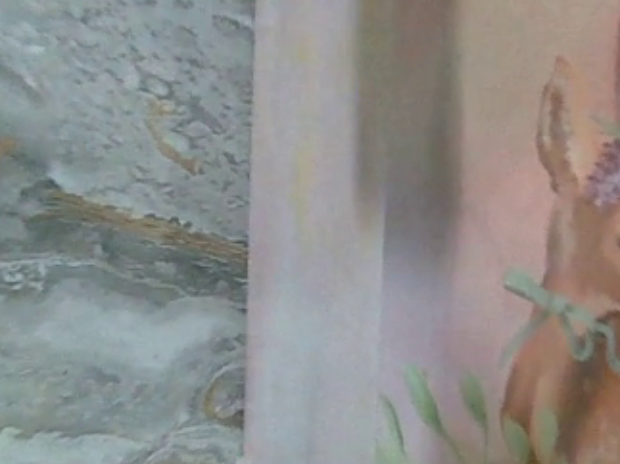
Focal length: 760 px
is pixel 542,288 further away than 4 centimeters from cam yes
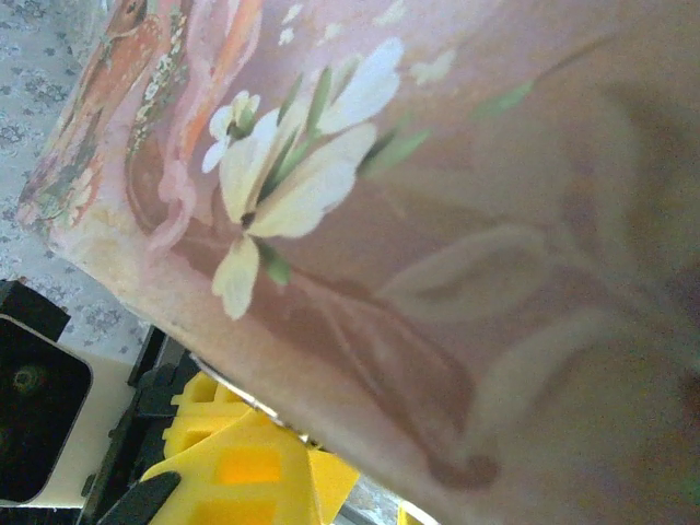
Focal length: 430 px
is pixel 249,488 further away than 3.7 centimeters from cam yes
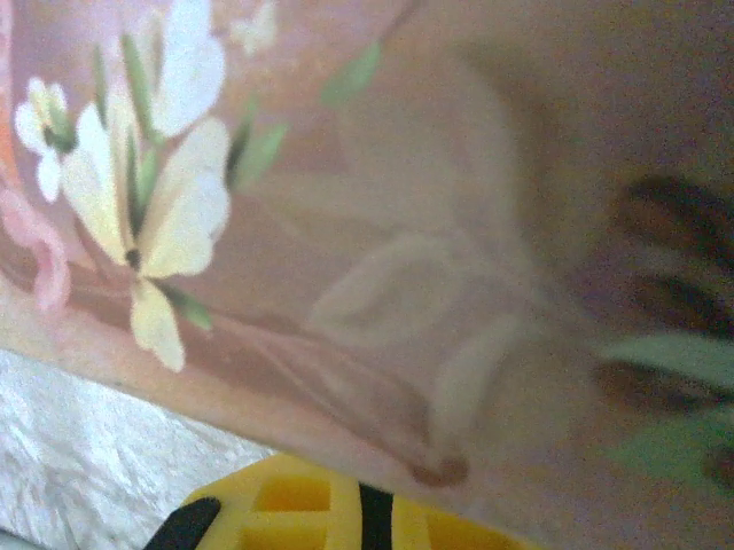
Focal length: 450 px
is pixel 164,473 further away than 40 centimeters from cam no
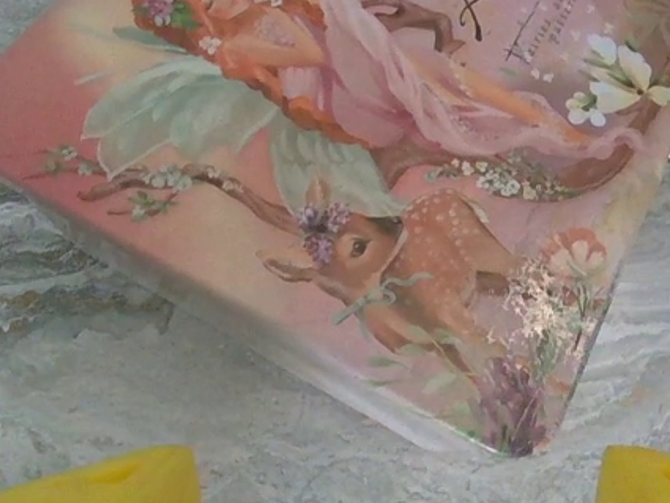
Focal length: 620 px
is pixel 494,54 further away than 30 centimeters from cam no
